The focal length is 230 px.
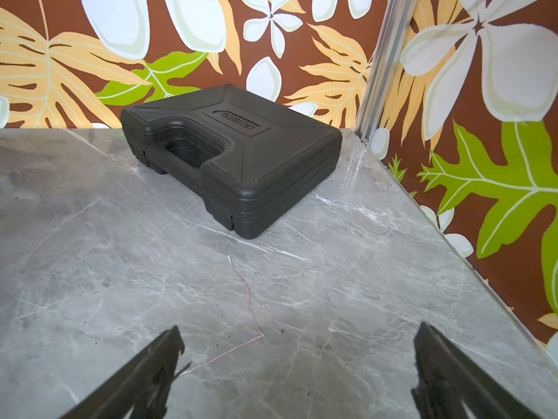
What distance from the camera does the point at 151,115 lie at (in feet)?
0.968

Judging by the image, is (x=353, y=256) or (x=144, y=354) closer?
(x=144, y=354)

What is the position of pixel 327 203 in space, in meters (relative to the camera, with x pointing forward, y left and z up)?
(0.303, -0.064, 0.007)

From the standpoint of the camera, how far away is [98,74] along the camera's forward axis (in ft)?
1.260

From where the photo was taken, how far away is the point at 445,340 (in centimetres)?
7.6

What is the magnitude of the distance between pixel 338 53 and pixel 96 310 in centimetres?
47.9

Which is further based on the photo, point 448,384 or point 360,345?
point 360,345

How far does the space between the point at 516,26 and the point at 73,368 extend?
48.9cm

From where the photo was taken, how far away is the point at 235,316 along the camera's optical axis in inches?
7.70

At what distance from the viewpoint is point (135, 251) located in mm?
234

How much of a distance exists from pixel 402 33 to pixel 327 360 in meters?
0.483

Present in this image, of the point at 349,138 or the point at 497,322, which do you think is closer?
the point at 497,322

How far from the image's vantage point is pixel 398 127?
1.413ft

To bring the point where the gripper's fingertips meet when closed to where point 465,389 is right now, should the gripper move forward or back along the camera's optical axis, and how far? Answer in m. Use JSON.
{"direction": "back", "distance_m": 0.034}

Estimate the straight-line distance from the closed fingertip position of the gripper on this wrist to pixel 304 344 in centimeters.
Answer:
10.1

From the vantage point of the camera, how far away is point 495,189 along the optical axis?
0.877 ft

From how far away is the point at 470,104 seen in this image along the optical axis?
11.41 inches

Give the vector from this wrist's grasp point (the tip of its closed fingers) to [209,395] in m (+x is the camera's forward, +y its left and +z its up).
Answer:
(0.063, 0.052, -0.064)

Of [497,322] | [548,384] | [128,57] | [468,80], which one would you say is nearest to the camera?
[548,384]

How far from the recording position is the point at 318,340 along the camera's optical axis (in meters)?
0.185

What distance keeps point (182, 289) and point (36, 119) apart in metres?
0.425

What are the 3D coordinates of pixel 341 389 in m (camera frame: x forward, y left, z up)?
(0.163, -0.044, -0.118)

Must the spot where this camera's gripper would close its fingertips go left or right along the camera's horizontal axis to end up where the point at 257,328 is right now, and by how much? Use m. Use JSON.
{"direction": "left", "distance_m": 0.023}

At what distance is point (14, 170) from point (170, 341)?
36.4cm

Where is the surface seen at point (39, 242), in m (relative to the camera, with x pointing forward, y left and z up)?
(0.235, 0.226, -0.029)

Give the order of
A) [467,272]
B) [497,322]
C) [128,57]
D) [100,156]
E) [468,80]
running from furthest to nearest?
[128,57] > [100,156] > [468,80] > [467,272] > [497,322]

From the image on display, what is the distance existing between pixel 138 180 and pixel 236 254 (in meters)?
0.173
